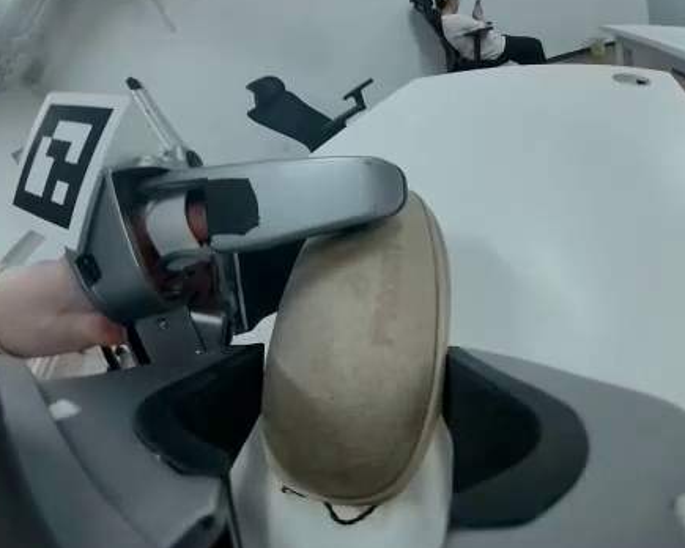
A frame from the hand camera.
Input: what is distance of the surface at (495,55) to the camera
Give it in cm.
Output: Looks like 122.4 cm.
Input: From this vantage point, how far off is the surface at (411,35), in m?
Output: Close to 1.475 m.
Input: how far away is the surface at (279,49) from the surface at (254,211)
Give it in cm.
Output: Roughly 245.9 cm.
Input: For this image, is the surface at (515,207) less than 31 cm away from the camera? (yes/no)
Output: yes
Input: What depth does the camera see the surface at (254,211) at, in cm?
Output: Close to 7.8 cm.
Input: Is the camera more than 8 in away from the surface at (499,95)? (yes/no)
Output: yes
